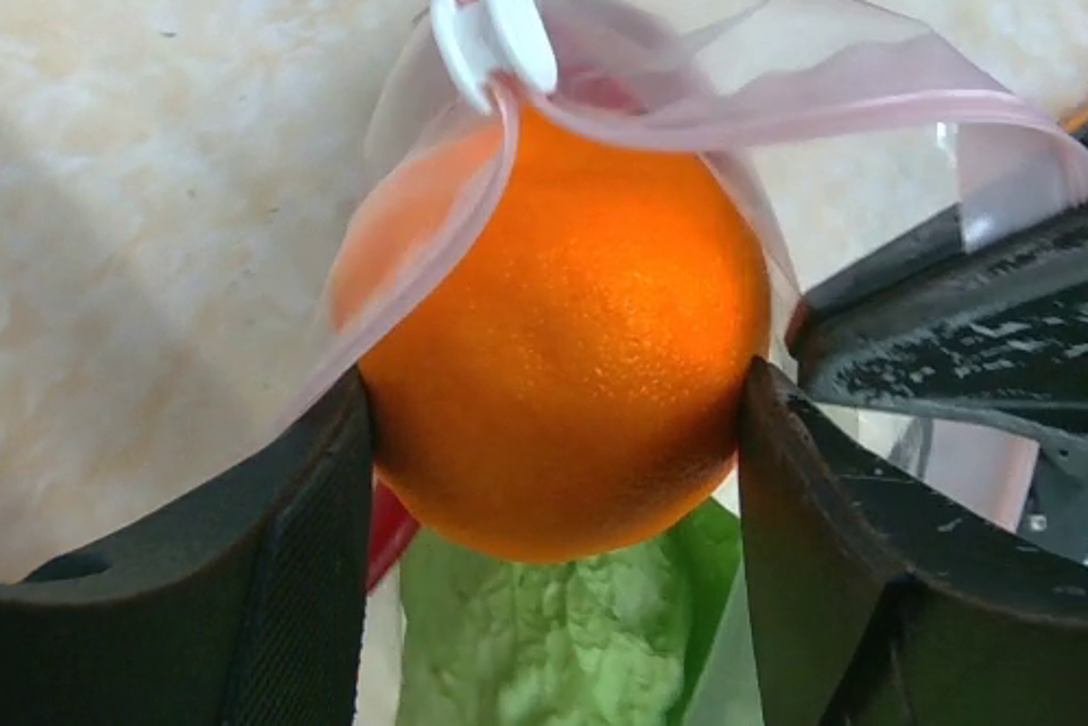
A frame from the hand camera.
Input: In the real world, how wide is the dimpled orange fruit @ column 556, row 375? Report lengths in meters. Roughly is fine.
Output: 0.05
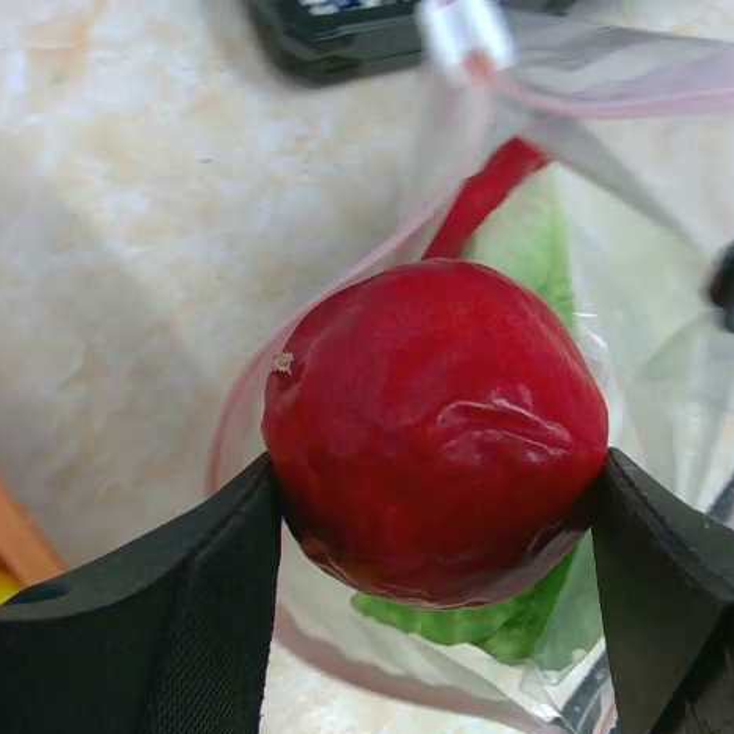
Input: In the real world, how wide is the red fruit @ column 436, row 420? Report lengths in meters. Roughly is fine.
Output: 0.06
